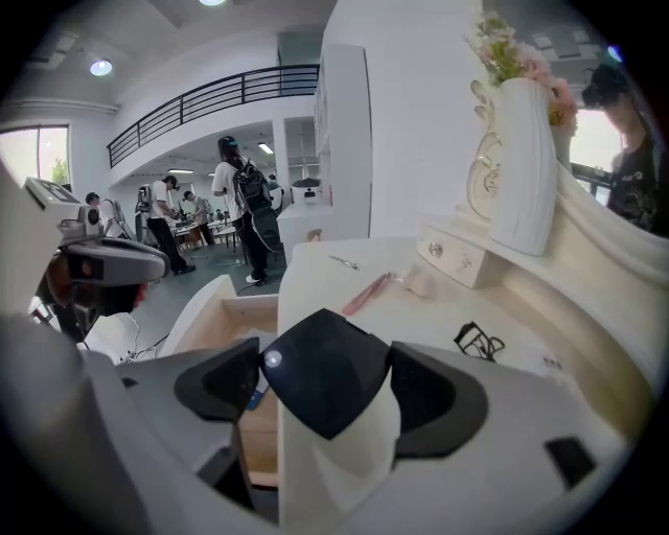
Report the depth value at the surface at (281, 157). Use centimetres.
246.2 centimetres.
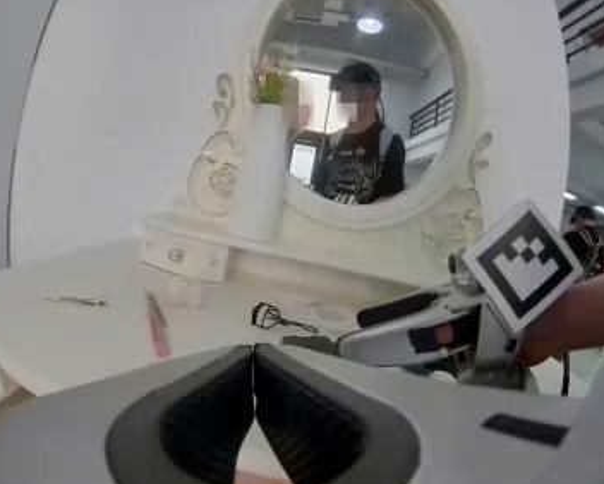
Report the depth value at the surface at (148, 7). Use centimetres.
44.9 centimetres.
